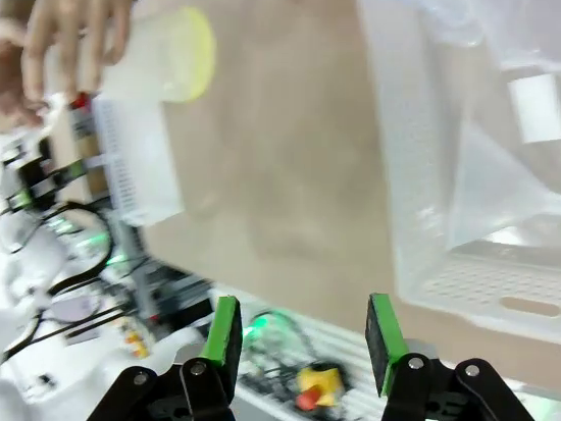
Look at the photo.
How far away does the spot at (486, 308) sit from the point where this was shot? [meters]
0.240 meters
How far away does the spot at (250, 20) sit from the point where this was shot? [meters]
0.433 meters
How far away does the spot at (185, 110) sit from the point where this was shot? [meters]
0.608 meters
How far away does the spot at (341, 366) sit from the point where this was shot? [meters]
0.708 meters
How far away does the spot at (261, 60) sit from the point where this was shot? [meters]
0.439 meters
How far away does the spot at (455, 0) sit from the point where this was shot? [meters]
0.251 meters
